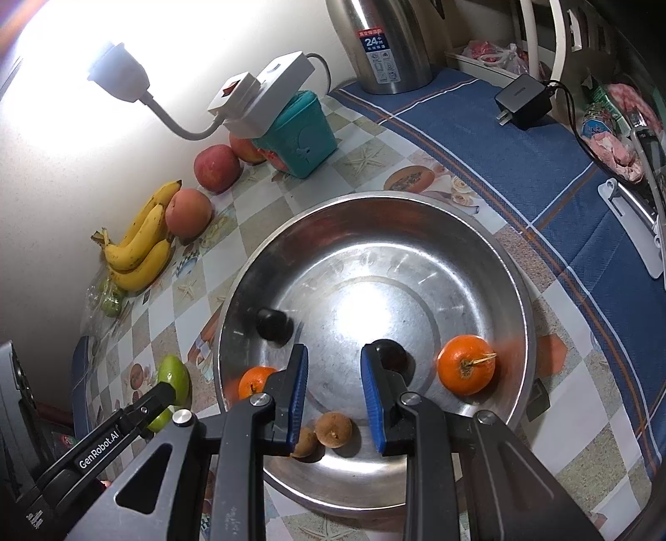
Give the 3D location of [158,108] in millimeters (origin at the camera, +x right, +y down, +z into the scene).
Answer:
(-131, -134, 124)

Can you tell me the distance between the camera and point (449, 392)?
14.6 cm

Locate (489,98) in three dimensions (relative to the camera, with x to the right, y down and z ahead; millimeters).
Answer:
(217, -259, 228)

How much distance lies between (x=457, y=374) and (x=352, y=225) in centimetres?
14.0

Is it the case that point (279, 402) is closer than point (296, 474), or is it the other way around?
point (279, 402)

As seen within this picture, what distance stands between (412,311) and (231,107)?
0.228m

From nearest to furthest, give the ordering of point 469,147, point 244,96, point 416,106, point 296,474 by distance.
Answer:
point 296,474 → point 244,96 → point 469,147 → point 416,106

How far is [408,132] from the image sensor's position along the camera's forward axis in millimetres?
250

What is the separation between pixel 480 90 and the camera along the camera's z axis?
0.239 meters

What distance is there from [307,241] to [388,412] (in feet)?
0.556

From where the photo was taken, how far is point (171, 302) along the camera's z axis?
0.295 metres

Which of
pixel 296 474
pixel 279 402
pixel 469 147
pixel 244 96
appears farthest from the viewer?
pixel 469 147

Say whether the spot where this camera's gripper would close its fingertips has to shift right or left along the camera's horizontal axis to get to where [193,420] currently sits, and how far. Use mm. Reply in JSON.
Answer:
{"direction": "left", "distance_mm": 45}

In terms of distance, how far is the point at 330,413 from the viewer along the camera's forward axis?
0.512ft

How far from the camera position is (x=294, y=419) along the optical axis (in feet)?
0.244

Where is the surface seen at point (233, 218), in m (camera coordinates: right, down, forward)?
(-0.126, -0.087, 0.304)

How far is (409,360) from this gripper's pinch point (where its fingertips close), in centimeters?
6.6

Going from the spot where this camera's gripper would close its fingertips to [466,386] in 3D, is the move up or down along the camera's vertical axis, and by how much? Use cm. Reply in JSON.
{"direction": "down", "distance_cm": 2.0}

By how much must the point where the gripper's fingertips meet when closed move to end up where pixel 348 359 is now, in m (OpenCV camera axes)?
(0.011, 0.018, 0.054)

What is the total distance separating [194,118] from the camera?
1.015 ft

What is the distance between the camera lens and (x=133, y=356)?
29.9cm

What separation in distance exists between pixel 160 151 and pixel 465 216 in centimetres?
46.0

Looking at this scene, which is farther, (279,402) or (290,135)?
(290,135)

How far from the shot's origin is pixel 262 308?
20.7cm

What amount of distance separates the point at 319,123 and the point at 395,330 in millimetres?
229

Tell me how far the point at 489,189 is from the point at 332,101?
0.308 metres

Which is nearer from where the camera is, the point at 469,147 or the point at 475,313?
the point at 475,313
